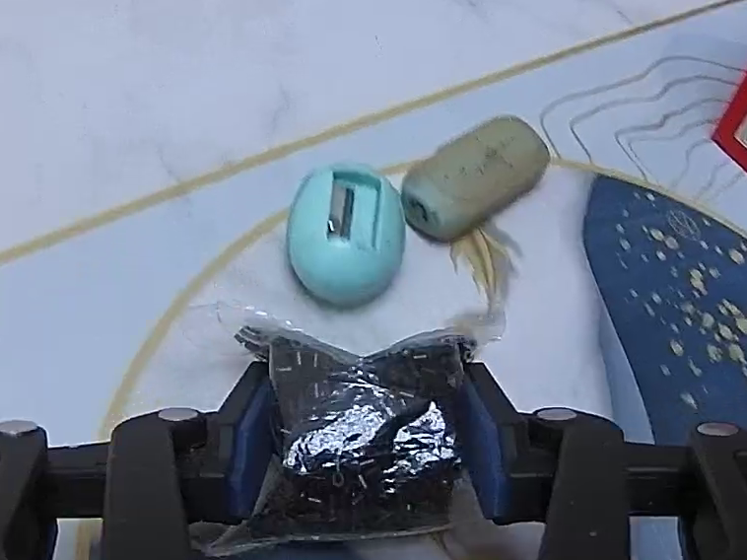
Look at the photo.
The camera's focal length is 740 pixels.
Q1. Pretend the robot grabs the teal egg-shaped sharpener and brings it to the grey-green eraser. Does the gripper carry it left or right in the frame?
A1. right

Q2. In the robot's view, is the teal egg-shaped sharpener wider than 7 cm?
A2. no

